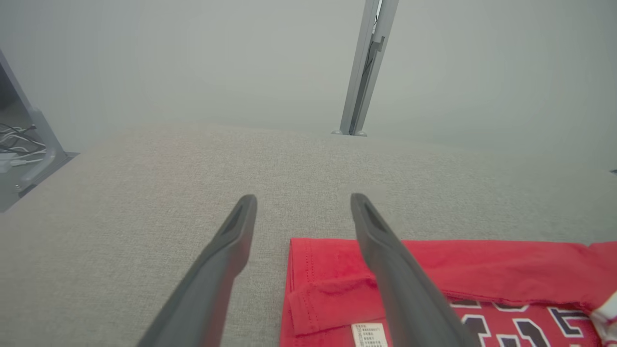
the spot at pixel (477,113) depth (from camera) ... 70.7 centimeters.
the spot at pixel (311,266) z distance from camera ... 20.5 centimeters.
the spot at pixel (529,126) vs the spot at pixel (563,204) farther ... The spot at pixel (529,126).
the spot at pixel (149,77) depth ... 65.9 centimeters.
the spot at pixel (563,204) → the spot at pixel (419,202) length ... 24.0 centimeters.
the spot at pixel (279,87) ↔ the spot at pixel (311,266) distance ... 58.7 centimeters.
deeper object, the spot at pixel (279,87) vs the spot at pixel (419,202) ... The spot at pixel (279,87).
